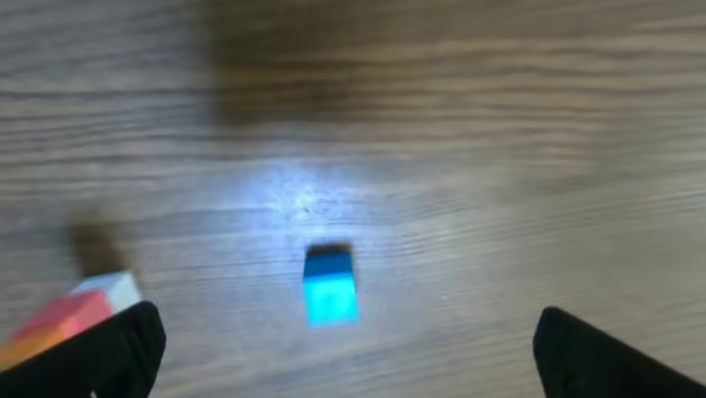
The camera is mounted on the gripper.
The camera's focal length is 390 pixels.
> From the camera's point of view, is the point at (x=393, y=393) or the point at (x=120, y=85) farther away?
The point at (x=393, y=393)
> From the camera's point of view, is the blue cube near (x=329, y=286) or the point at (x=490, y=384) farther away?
The point at (x=490, y=384)
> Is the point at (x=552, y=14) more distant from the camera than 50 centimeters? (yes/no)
No
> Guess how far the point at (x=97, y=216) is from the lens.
21.7 centimeters
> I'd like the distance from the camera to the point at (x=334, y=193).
22.5 centimeters
